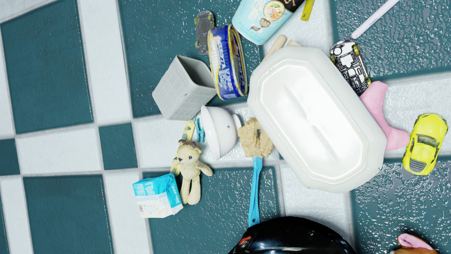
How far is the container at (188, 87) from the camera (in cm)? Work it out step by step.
Opposite edges: (207, 65), (160, 112)
True size ≈ 14.1 cm
Apparent size = √((207 - 160)² + (112 - 65)²) = 66 px
Focal length ≈ 320 px
Distance = focal length × true size / apparent size = 320 × 14.1 / 66 = 68.4 cm
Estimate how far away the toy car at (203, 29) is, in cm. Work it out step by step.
Opposite edges: (204, 10), (206, 54)
True size ≈ 9.5 cm
Apparent size = √((206 - 204)² + (54 - 10)²) = 44 px
Distance = focal length × true size / apparent size = 320 × 9.5 / 44 = 69.1 cm
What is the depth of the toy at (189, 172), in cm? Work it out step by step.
Opposite edges: (179, 140), (197, 202)
True size ≈ 14.7 cm
Apparent size = √((197 - 179)² + (202 - 140)²) = 65 px
Distance = focal length × true size / apparent size = 320 × 14.7 / 65 = 72.4 cm
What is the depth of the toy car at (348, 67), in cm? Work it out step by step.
Opposite edges: (335, 43), (368, 86)
True size ≈ 9.6 cm
Apparent size = √((368 - 335)² + (86 - 43)²) = 54 px
Distance = focal length × true size / apparent size = 320 × 9.6 / 54 = 56.9 cm
